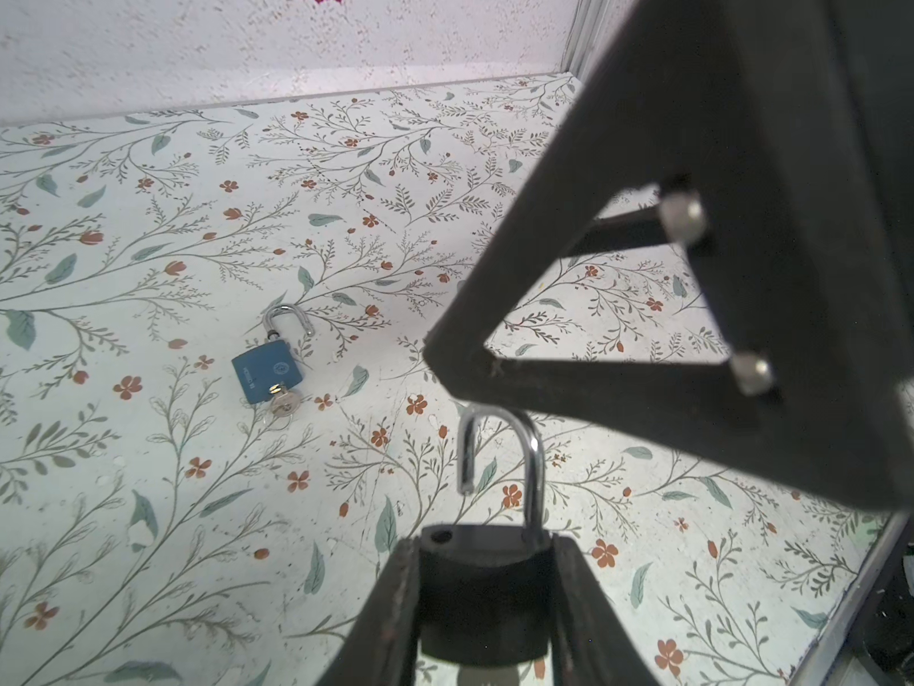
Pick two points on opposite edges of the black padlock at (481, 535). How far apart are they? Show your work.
Physical span ~ 3.1 cm
Edge pixels: (421, 535), (550, 537)
Span in the image = sqrt((550 - 421)**2 + (537 - 535)**2) = 129 px
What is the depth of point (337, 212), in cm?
39.8
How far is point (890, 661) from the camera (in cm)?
26.2
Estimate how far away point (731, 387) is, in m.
0.063
